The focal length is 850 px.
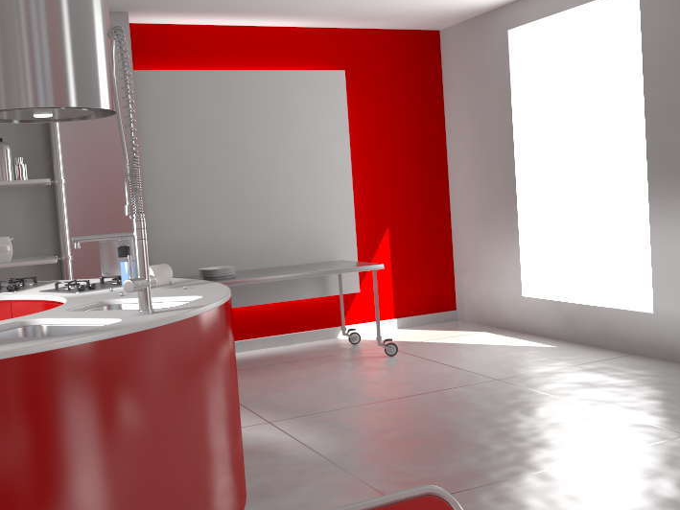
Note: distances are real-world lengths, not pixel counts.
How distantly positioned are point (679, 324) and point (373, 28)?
141 inches

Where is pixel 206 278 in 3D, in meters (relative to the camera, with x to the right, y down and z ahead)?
(-0.93, 0.16, 5.95)

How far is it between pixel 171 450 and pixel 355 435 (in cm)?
184

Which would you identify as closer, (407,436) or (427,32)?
(407,436)

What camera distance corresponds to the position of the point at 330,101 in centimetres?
679

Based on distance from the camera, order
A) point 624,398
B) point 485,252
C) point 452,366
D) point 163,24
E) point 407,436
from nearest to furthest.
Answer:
point 407,436
point 624,398
point 452,366
point 163,24
point 485,252

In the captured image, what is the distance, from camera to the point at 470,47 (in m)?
7.12

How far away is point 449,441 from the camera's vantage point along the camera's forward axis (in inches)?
160

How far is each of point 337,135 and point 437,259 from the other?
1554 mm

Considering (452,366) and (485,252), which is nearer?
(452,366)

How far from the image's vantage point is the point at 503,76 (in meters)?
6.74

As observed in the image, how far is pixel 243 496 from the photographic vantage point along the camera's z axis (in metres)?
3.10

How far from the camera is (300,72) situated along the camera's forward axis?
21.9 feet

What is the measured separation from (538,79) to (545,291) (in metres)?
1.71

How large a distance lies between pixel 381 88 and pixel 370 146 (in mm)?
507

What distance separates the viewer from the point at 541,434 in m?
4.06

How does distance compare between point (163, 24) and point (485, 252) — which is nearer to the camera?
point (163, 24)

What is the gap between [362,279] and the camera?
7.30 meters

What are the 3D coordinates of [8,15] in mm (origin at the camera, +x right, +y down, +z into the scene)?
(-1350, -974, 3474)

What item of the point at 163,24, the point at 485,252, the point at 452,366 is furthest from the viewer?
the point at 485,252

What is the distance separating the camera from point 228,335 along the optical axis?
3018mm

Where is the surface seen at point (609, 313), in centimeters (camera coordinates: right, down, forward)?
(187, 41, 588)

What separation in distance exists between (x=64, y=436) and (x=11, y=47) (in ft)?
6.28
